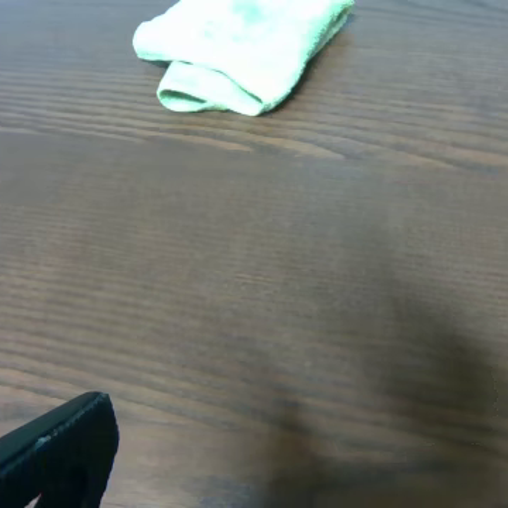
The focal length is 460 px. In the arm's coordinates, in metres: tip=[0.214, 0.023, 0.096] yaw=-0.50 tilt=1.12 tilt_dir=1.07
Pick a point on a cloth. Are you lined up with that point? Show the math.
Cloth: pixel (240, 44)
Where the gripper would land if lowered vertically: (319, 506)
Offset right in the picture ≈ -0.060 m
Offset up in the picture ≈ 0.297 m
Picture right, in the arm's axes = (cos(yaw), sin(yaw)) = (cos(-0.50), sin(-0.50)) = (0.878, -0.479)
Picture up, in the arm's axes = (-sin(yaw), cos(yaw)) = (0.479, 0.878)
Move = offset right * picture right + offset up * picture up = -0.060 * (0.878, -0.479) + 0.297 * (0.479, 0.878) = (0.090, 0.290) m
Target = tip + move = (0.214, 0.023) + (0.090, 0.290) = (0.304, 0.313) m
Distance to move = sqrt(0.090^2 + 0.290^2) = 0.304 m
Lined up (within 0.02 m)? 0.304 >= 0.02, so no
